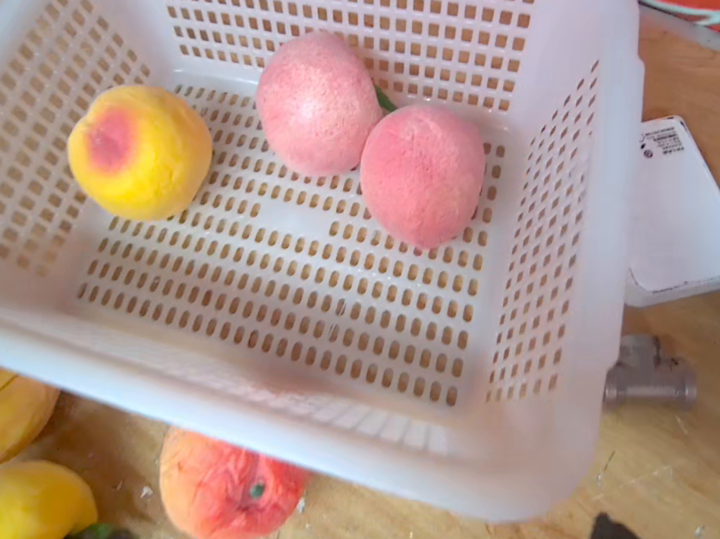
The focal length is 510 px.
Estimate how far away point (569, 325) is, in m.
0.207
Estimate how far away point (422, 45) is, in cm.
32.8
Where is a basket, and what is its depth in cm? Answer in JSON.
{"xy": [399, 367], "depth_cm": 30.1}
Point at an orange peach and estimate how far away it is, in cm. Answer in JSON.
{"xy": [227, 490], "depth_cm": 22.8}
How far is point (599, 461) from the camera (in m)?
0.278
